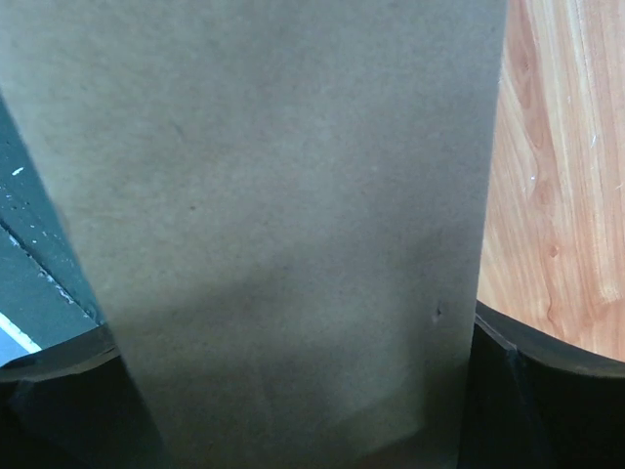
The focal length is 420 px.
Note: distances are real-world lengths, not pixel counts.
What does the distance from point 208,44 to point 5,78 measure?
23mm

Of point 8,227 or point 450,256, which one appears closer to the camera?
point 450,256

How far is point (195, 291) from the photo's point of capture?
0.064 m

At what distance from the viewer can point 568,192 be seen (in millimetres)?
270

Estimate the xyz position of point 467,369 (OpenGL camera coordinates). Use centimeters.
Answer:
(3.2, -2.8, -8.5)

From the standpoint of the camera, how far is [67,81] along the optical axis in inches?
1.89

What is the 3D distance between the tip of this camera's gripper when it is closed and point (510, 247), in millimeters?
201

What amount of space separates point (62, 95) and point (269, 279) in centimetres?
3.6

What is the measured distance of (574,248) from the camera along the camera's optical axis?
0.960ft

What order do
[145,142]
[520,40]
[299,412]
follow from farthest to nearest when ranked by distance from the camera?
[520,40], [299,412], [145,142]

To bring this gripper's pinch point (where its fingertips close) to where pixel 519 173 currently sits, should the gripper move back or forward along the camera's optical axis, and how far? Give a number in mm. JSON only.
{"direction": "forward", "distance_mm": 113}

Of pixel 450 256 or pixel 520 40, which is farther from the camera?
pixel 520 40

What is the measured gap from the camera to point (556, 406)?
0.060 metres

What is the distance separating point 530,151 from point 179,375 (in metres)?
0.254

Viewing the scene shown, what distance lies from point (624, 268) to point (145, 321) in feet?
1.142

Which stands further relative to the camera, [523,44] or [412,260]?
[523,44]

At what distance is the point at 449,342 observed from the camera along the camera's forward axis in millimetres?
80

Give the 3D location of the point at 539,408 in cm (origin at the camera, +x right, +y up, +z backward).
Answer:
(3.6, -2.7, -6.5)

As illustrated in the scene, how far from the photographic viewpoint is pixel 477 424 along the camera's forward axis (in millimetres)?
91

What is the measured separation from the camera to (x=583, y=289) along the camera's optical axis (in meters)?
0.311

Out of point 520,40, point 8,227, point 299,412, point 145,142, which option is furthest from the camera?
point 8,227

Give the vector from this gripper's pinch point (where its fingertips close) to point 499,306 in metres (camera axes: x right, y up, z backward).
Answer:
(0.147, -0.038, -0.169)

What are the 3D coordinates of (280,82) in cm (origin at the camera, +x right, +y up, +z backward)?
(-0.4, 1.9, -5.3)

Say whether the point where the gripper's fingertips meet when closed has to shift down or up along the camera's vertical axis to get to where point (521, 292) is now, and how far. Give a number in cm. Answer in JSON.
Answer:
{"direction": "down", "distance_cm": 2.7}

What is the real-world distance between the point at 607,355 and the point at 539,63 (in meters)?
0.260

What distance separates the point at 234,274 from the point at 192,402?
2.6 centimetres

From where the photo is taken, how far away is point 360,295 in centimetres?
7.0
